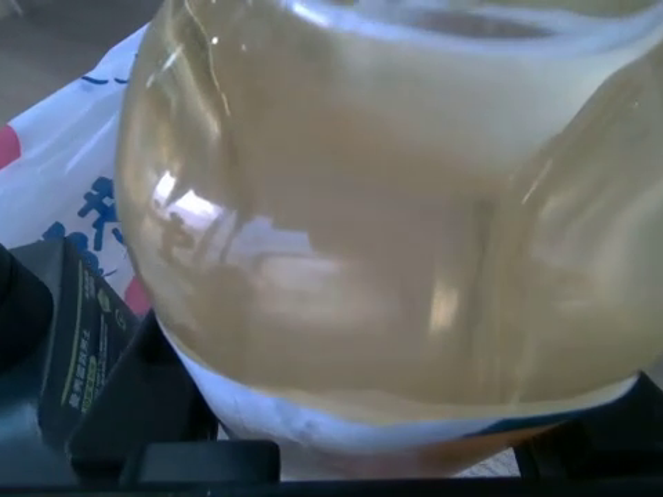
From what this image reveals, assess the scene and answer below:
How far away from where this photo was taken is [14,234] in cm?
15.7

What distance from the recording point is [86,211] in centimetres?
18.2

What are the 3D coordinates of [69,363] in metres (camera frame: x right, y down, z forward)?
(-0.072, 0.032, 0.121)

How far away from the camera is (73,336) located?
0.414 ft

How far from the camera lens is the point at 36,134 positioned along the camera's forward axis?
16.2cm

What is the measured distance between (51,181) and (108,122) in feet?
0.11

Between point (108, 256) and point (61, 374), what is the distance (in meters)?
0.10

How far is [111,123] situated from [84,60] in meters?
0.36

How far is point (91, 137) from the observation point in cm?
17.1

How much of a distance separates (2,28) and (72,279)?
21.50 inches

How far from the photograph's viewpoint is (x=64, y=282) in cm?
13.0

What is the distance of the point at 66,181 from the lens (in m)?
0.17

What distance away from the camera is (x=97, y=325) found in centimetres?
14.1

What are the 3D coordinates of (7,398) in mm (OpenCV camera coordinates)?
(-81, 37, 108)

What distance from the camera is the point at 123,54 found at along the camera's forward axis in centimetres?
17.9

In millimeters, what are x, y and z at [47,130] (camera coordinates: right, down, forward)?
(-107, -45, 164)
